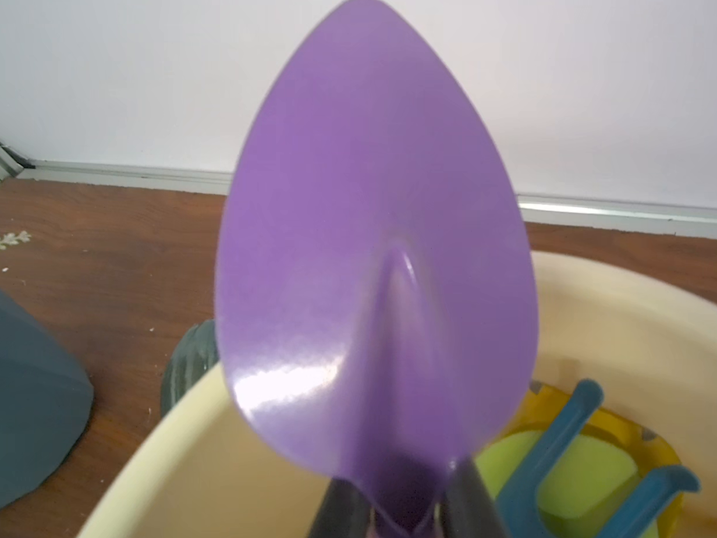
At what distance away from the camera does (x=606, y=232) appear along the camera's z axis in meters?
0.36

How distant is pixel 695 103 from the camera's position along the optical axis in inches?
10.62

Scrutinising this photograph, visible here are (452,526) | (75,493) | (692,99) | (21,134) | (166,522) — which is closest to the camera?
(452,526)

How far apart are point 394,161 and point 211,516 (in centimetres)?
11.7

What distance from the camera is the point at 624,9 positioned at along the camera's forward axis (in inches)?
9.56

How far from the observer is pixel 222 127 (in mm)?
430

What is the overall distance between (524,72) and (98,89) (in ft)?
1.48

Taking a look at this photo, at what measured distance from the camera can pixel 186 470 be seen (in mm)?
121

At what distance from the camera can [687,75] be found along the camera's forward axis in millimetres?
259

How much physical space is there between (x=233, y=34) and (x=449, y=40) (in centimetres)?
19.1

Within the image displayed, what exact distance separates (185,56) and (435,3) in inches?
9.65

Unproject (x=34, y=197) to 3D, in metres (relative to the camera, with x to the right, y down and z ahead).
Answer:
(-0.456, -0.097, 0.579)

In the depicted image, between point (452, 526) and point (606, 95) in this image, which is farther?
point (606, 95)

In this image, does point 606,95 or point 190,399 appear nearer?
point 190,399

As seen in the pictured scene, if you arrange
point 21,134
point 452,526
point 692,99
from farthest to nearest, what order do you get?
point 21,134 → point 692,99 → point 452,526

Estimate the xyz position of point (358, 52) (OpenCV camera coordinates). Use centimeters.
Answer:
(0.0, -4.3, 8.0)

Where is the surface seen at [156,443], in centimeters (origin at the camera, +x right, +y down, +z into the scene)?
(-6.0, 4.8, 12.4)

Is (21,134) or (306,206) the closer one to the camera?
(306,206)

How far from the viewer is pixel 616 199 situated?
0.35 m

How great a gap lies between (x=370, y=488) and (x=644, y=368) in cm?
10.8

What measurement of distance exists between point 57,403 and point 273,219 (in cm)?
32.5

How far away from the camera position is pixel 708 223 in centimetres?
32.9

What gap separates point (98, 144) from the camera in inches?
20.33
